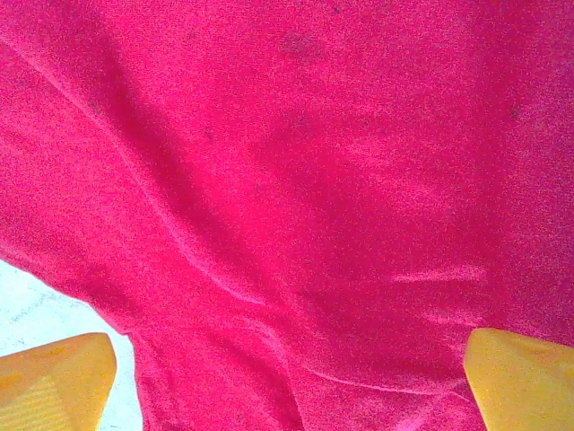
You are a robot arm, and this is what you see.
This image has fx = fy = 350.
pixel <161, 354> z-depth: 202 millimetres
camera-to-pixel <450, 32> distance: 105 millimetres
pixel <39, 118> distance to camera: 181 millimetres
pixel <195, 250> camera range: 160 millimetres
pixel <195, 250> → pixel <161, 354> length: 82 millimetres
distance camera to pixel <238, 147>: 146 millimetres
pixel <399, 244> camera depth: 130 millimetres
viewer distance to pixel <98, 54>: 147 millimetres
